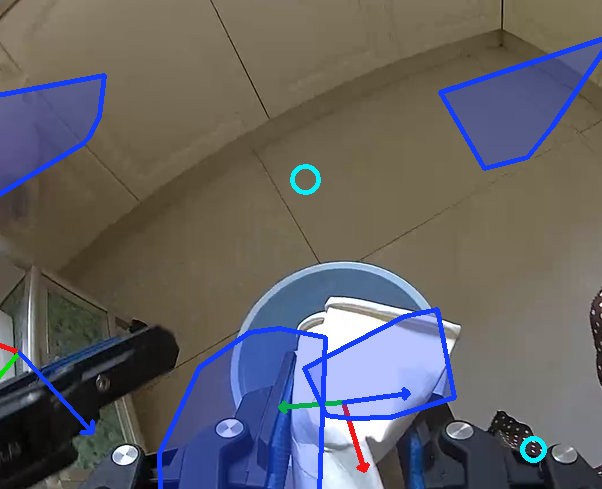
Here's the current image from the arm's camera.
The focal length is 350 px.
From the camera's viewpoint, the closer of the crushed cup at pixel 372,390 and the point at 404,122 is the crushed cup at pixel 372,390.
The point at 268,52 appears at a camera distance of 30.5in.
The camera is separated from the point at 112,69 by 25.2in.
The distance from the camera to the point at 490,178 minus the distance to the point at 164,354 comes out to 23.5in.
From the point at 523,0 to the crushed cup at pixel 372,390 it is 48.8in.
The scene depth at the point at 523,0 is 29.1in.
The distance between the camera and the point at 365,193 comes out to 31.4in.
